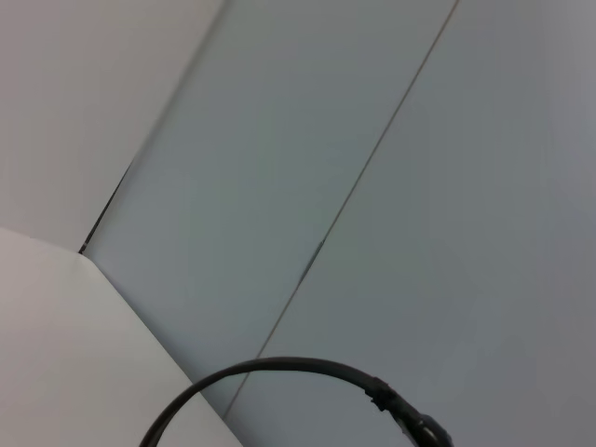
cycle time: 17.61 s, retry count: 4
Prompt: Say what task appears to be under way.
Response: No clear task can be made out, as the view shows only plain surfaces and part of what may be the camera's own rig.

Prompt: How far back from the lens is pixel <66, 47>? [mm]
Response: The camera is 710 mm from pixel <66, 47>.

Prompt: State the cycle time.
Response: The cycle time is 17.61 s.

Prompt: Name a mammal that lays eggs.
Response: The platypus is a mammal that lays eggs.

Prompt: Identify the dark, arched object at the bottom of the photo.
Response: It looks like a black cable or hose.

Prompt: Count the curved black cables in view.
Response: Just one.

